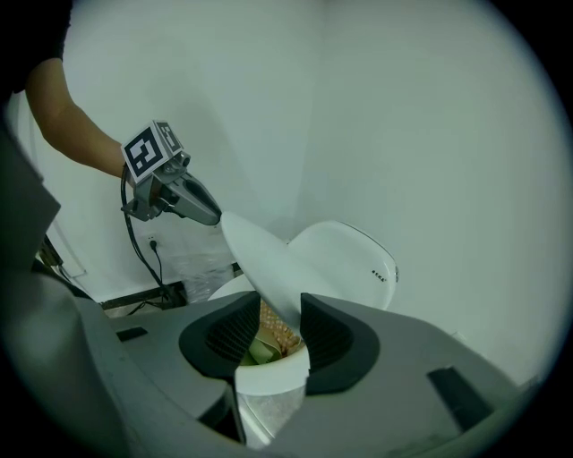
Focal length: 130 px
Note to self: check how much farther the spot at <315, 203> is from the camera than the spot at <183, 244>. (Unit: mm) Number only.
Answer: 195
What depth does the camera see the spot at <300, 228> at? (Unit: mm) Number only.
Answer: 996
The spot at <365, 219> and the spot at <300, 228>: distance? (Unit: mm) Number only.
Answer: 486
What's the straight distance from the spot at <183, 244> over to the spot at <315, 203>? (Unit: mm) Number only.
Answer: 818
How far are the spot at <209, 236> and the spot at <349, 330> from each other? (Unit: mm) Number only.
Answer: 801
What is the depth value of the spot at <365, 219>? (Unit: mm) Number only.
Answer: 601
